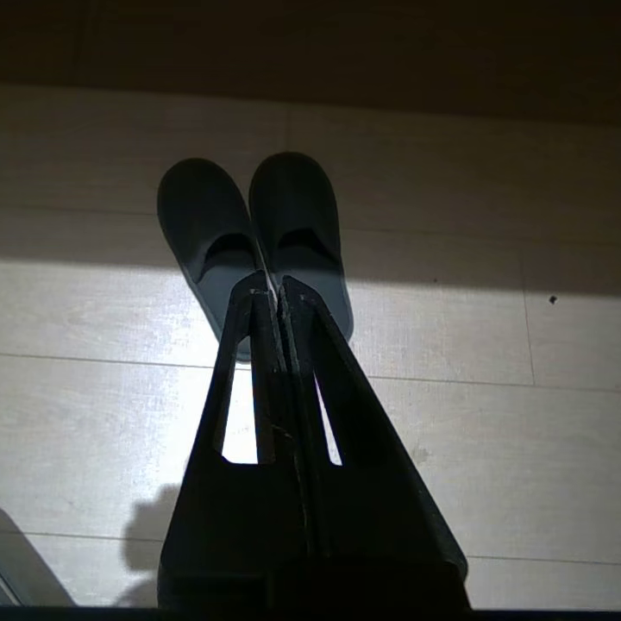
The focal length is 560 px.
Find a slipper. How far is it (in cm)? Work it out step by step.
Pixel: (291, 199)
Opposite edges: (262, 253), (340, 242)
Size in the image = √((340 − 262)² + (253 − 242)²) = 79 px
Physical size ≈ 10.2 cm
Depth = focal length × physical size ÷ size in the image = 560 × 10.2 ÷ 79 = 72.3 cm
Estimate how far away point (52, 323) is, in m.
0.68
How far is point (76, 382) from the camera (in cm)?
66.0
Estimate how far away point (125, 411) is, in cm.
65.1
